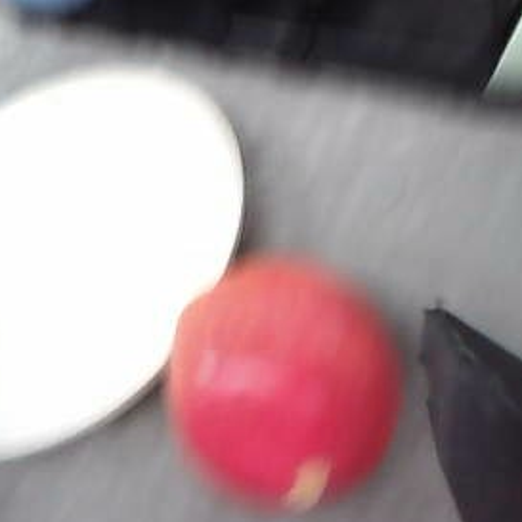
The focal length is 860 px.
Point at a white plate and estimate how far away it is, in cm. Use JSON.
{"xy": [52, 243], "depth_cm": 42.6}
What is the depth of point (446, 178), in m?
0.362
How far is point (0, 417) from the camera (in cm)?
36.2
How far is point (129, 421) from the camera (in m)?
0.350
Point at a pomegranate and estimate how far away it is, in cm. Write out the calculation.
Position in the image: (283, 379)
Edge pixels: (198, 299), (371, 472)
Apparent span = sqrt((371 - 198)^2 + (472 - 299)^2) = 245 px
Real span: about 7.7 cm
Depth = focal length * real span / apparent span = 860 * 7.7 / 245 = 27.0 cm
